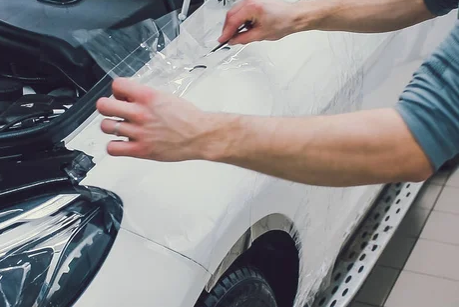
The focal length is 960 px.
the black tool near <238, 30> camera depth (feet) = 5.7
